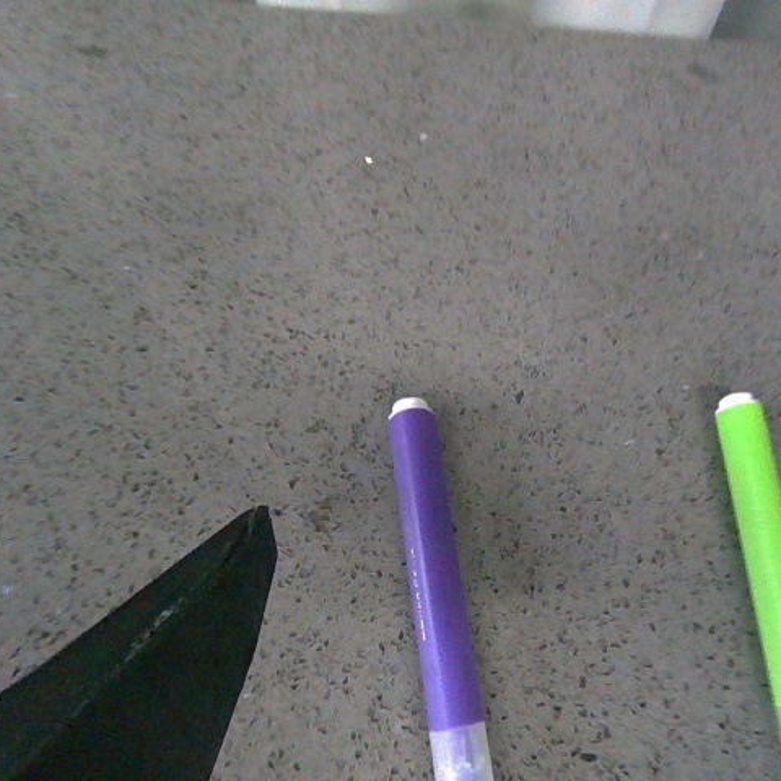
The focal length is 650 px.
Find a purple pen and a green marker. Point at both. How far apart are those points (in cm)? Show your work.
Purple pen: at (433, 576), depth ≈ 18.4 cm
Green marker: at (767, 511), depth ≈ 20.0 cm
Gap across the image ≈ 10.4 cm
Depth gap = 20.0 - 18.4 = 1.6 cm
Straight-line distance = √(gap across the image² + depth gap²) = √(10.4² + 1.6²) = 10.5 cm
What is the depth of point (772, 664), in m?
0.187
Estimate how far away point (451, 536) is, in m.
0.193
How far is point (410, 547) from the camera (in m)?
0.190
